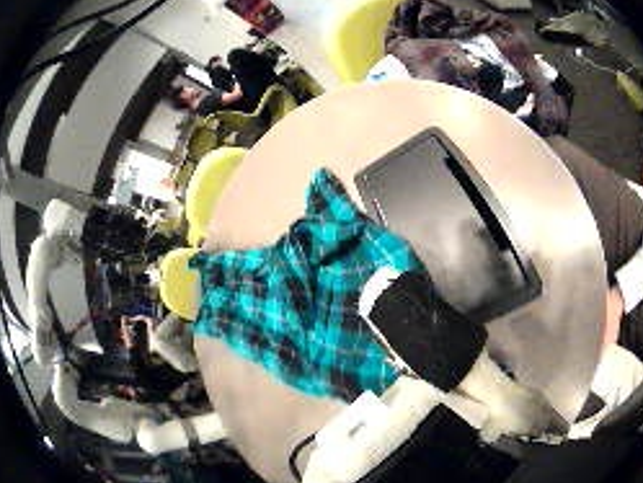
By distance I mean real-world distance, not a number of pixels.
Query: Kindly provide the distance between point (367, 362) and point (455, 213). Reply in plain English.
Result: Straight line: 173 mm.
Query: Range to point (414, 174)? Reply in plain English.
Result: Maybe 208 mm.
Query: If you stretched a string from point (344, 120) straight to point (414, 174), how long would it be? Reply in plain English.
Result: Estimated: 185 mm.
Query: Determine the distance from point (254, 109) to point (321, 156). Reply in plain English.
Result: ~1807 mm
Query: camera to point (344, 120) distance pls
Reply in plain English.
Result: That's 310 mm.
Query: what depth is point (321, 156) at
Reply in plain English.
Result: Point (321, 156) sits about 325 mm away.
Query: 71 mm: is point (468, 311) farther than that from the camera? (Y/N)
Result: Y.
